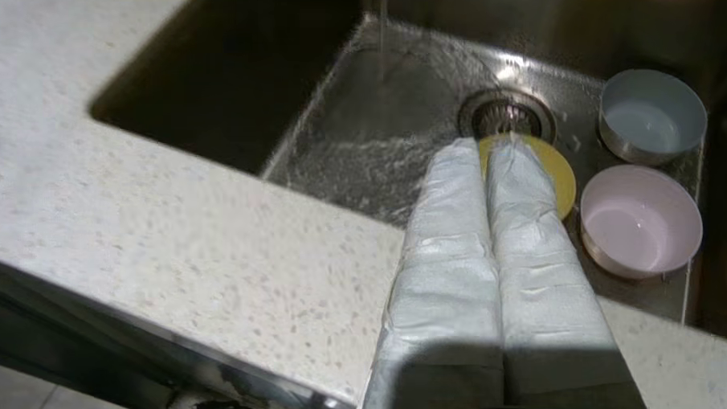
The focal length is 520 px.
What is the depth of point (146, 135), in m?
0.397
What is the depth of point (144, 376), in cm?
86.2
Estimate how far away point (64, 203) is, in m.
0.302
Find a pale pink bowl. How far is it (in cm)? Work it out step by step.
Pixel: (640, 213)
Endpoints: (580, 224), (701, 219)
Apparent span = √((701 - 580)² + (224 - 219)²) = 121 px
Real span ≈ 11.6 cm
Depth = focal length · real span / apparent span = 520 · 11.6 / 121 = 49.9 cm
